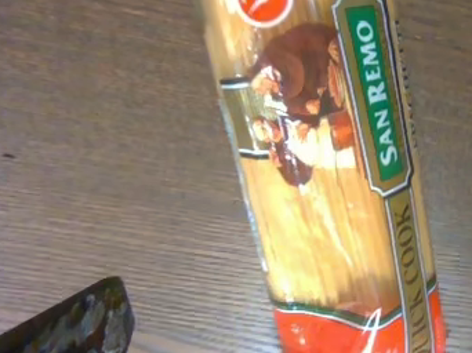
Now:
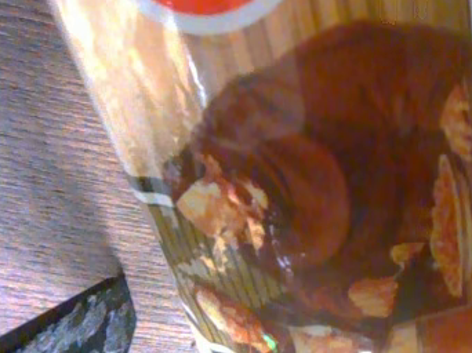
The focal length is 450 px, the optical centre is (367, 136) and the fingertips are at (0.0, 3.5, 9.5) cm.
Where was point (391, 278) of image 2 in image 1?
[318, 99]
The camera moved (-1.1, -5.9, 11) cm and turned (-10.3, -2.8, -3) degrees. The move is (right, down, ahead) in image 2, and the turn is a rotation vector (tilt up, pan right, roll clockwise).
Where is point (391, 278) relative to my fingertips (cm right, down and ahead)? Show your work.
In image 1: (318, 99)
Lens distortion: small
With the camera's turn undone = (318, 99) rotated by (10.3, 2.8, 3) degrees = (343, 14)
Parallax in y = 14 - 278 = -264 px
Pixels from centre = 14 - 136 = -122 px
Depth = (focal length * move down - pixels from centre * move ahead) / parallax = (450 * (-5.9) - (-122) * 11) / (-264) = (-2655 - (-1342)) / (-264) = -1313 / (-264) = 5.0 cm
Right of the camera = (x - centre x) * depth / focal length = (391 - 367) * 5.0 / 450 = 0.3 cm
Down from the camera = (y - centre y) * depth / focal length = (278 - 136) * 5.0 / 450 = 1.6 cm
Offset = (right, down, depth) - fingertips = (0.3, 1.6, 5.0) - (0.0, 3.5, 9.5) = (0.3, -1.9, -4.5) cm
If I closed now, would that point be between the fingertips? no
